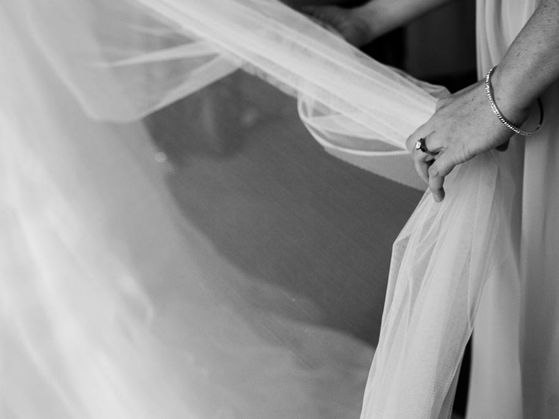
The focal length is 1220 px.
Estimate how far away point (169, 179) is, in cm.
130.4
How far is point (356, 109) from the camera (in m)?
1.146
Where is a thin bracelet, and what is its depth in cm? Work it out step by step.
Pixel: (500, 114)
Endpoints: (484, 87), (537, 132)
Apparent size = √((537 - 484)² + (132 - 87)²) = 70 px
Physical size ≈ 6.0 cm
Depth = focal length · physical size / apparent size = 1220 · 6.0 / 70 = 104.6 cm
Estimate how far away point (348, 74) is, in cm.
115.6
